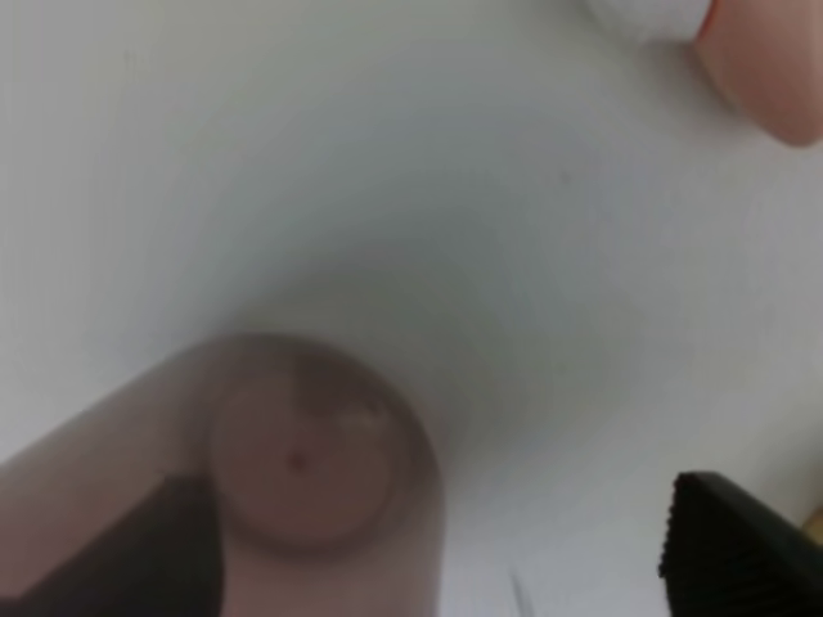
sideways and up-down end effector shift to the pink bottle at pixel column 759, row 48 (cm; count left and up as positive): [-5, +7]
